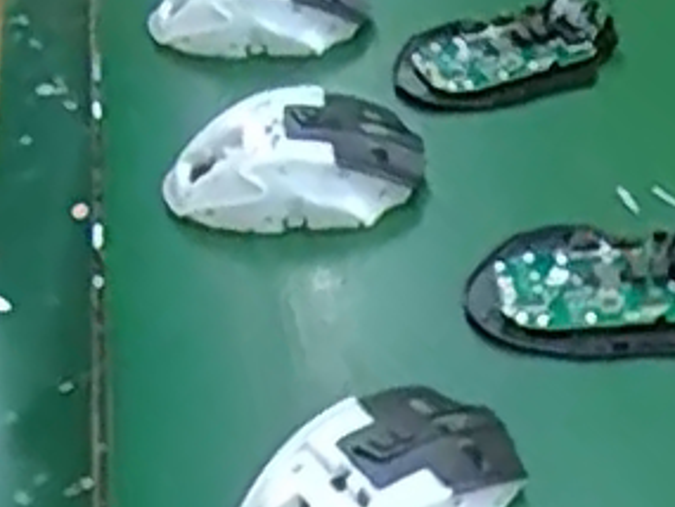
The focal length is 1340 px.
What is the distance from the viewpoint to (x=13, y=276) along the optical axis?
58.9 centimetres

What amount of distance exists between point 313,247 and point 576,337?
129 mm

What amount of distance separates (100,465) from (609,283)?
21.4 centimetres

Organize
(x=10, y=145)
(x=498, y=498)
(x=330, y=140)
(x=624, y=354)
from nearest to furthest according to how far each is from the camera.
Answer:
1. (x=498, y=498)
2. (x=624, y=354)
3. (x=330, y=140)
4. (x=10, y=145)

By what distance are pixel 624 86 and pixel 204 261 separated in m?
0.229

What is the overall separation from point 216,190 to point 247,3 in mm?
146

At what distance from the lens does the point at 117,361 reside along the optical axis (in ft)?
1.840

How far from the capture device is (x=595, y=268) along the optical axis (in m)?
0.552

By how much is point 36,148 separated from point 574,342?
0.925 feet

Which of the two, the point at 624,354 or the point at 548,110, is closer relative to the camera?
the point at 624,354

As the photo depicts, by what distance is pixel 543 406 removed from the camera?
1.693 ft

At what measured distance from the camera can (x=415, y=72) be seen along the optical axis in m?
0.667

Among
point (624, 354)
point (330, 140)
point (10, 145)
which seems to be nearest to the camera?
point (624, 354)

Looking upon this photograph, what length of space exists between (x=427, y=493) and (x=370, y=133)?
20.5 cm

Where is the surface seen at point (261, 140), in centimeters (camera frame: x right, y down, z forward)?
(-3.4, -5.0, 59.9)

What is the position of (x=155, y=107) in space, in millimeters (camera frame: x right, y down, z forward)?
(-94, -75, 689)

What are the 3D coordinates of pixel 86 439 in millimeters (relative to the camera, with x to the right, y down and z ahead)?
(-96, 71, 520)

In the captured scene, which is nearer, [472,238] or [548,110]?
[472,238]

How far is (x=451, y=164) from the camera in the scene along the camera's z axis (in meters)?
0.614

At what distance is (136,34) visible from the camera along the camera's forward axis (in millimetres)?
724

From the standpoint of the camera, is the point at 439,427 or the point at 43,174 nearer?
the point at 439,427

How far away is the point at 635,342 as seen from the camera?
1.751 ft

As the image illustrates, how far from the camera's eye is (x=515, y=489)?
476 millimetres
